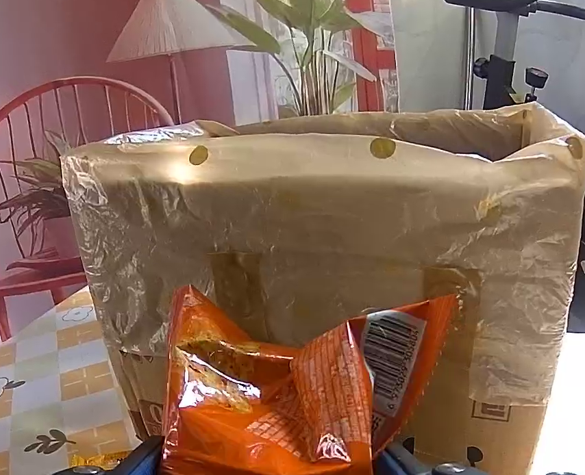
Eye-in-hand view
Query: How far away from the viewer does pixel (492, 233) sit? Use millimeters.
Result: 211 mm
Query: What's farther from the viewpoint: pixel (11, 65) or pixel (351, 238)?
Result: pixel (11, 65)
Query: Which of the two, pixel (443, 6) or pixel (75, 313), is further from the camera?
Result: pixel (443, 6)
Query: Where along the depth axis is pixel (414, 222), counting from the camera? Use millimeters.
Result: 221 mm
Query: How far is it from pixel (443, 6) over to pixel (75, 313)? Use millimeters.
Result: 1411 mm
